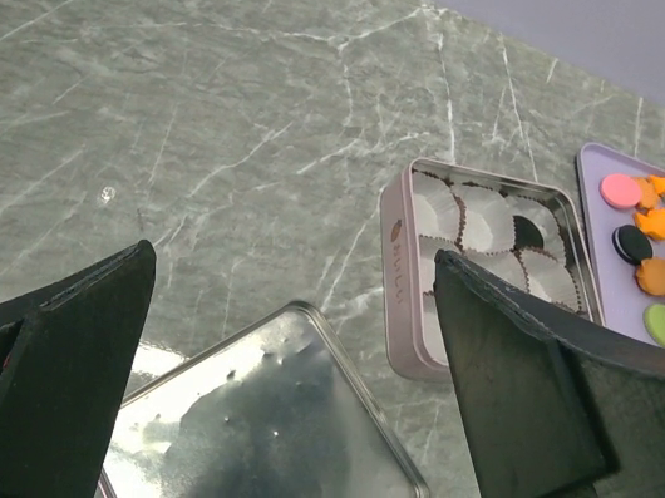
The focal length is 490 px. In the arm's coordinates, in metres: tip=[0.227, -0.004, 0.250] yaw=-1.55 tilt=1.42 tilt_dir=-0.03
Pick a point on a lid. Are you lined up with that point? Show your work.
Lid: pixel (267, 415)
Where the gripper would land if lowered vertically: (190, 385)
Error right in the picture ≈ 0.057 m
Error up in the picture ≈ -0.017 m
Picture right, in the arm's axes = (cos(yaw), sin(yaw)) = (cos(-1.55), sin(-1.55)) = (0.021, -1.000)
Picture up, in the arm's axes = (-sin(yaw), cos(yaw)) = (1.000, 0.021)
Move = error right × picture right + error up × picture up = 0.057 × (0.021, -1.000) + (-0.017) × (1.000, 0.021) = (-0.016, -0.057) m
Target = tip + move = (0.227, -0.004) + (-0.016, -0.057) = (0.211, -0.061) m
Length of the move = √((-0.016)² + (-0.057)²) = 0.059 m
Lined up (within 0.02 m)? 0.059 ≥ 0.02, so no
